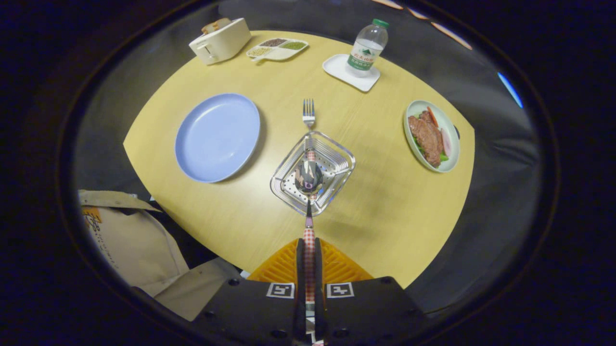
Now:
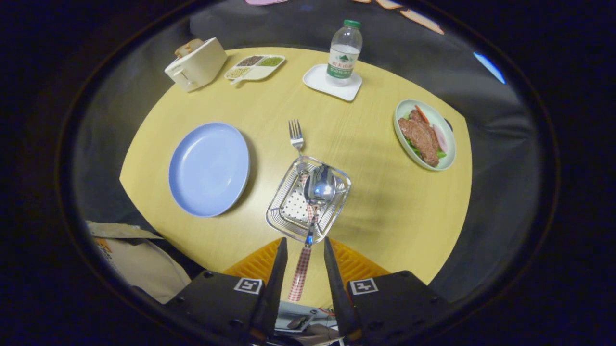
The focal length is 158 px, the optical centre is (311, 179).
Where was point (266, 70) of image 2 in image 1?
[288, 52]
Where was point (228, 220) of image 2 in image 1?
[228, 188]
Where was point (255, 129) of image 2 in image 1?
[270, 104]
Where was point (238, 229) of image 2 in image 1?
[236, 197]
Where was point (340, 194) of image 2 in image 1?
[341, 174]
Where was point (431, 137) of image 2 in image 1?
[437, 139]
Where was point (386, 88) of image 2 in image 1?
[402, 86]
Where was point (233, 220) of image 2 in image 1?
[233, 188]
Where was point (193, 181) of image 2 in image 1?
[199, 147]
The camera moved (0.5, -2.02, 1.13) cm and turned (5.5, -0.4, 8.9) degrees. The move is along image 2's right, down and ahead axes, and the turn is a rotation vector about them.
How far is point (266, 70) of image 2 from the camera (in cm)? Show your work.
In image 1: (288, 52)
Lens distortion: too large to triangulate
Depth ≈ 32.1 cm
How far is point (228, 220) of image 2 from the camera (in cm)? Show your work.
In image 1: (228, 188)
Lens distortion: too large to triangulate
Depth ≈ 27.1 cm
